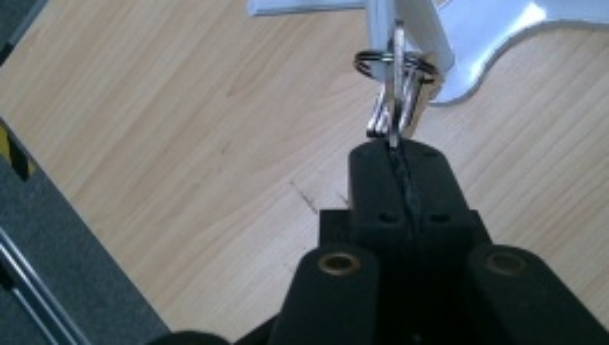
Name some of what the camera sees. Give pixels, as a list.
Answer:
- split ring (397, 82)

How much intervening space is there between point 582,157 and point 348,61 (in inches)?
6.29

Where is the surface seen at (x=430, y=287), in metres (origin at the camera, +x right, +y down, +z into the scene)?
(0.020, 0.019, 0.081)

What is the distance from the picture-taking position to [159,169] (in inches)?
15.66

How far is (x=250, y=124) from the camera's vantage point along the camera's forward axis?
1.212ft

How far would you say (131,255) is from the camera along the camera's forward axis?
0.408m

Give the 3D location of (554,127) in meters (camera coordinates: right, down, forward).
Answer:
(0.152, -0.028, 0.297)

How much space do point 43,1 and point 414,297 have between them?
138.9 cm

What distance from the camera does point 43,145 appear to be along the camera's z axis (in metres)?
0.438

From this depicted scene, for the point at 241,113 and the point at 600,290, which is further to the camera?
the point at 241,113

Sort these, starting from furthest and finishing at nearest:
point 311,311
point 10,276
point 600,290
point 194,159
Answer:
1. point 10,276
2. point 194,159
3. point 600,290
4. point 311,311

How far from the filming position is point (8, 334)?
1305 millimetres

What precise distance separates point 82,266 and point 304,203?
1.019 m

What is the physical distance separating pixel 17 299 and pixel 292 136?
1.206 metres

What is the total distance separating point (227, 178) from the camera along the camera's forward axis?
1.238 ft

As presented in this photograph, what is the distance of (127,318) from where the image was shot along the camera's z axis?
117.4 cm

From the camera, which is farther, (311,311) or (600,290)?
(600,290)

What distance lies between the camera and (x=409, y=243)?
0.081m
